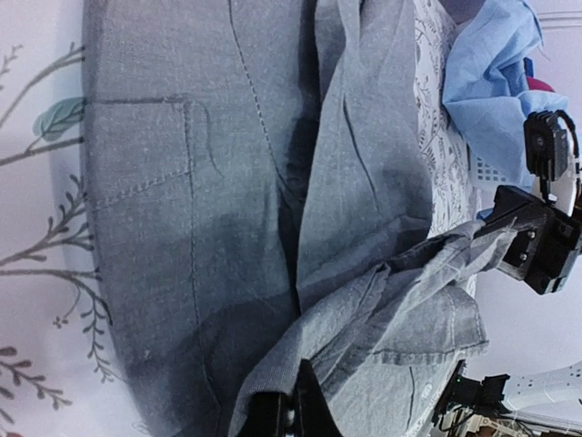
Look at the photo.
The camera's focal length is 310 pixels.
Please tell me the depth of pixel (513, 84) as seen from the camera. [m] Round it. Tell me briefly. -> Looking through the camera, pixel (513, 84) is about 0.33 meters away.
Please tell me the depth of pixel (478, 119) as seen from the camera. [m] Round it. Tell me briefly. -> Looking through the camera, pixel (478, 119) is about 0.31 meters away.
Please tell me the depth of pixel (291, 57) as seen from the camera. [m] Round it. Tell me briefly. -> Looking through the camera, pixel (291, 57) is about 0.14 meters away.
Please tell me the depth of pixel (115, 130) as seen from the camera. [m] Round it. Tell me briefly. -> Looking through the camera, pixel (115, 130) is about 0.09 meters away.
